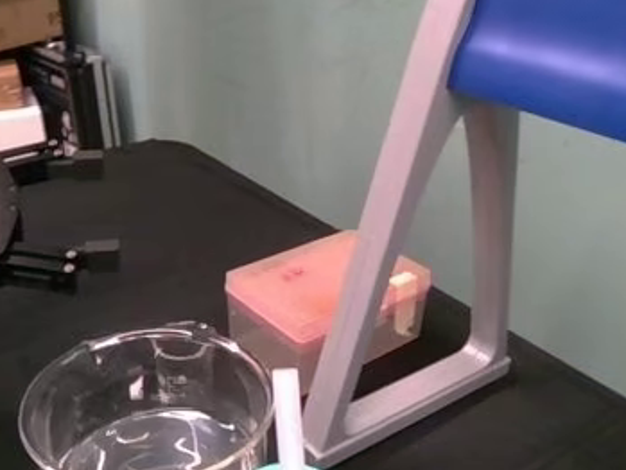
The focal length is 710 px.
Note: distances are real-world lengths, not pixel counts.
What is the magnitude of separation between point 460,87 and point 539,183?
1.679 feet

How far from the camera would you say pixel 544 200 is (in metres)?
0.80

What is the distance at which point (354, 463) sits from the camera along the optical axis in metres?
0.39

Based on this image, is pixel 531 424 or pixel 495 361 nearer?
pixel 531 424

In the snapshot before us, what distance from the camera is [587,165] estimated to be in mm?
746

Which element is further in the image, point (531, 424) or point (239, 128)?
point (239, 128)

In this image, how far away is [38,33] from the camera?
171.8 cm

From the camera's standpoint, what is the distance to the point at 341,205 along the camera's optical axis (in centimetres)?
110.9

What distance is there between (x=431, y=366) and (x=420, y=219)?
538 millimetres

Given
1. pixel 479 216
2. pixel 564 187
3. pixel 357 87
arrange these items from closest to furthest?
pixel 479 216
pixel 564 187
pixel 357 87

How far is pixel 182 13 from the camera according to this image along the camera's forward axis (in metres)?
1.36

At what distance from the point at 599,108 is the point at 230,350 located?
0.17 m

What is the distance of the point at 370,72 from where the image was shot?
0.98 m

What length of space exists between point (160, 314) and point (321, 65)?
63.1 centimetres

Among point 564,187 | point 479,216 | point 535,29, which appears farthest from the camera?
point 564,187

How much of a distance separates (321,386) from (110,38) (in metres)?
1.51

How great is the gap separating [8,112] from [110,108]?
9.33 inches

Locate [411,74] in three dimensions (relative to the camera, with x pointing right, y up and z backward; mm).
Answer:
(45, 73, -331)

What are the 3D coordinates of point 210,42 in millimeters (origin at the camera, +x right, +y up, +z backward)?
(-188, 351, -1310)

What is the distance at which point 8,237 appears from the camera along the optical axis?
371 mm

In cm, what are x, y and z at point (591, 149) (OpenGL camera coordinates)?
(28.2, 8.6, -73.8)

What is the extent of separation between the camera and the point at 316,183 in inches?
45.27

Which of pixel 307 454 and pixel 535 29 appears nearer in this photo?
pixel 535 29
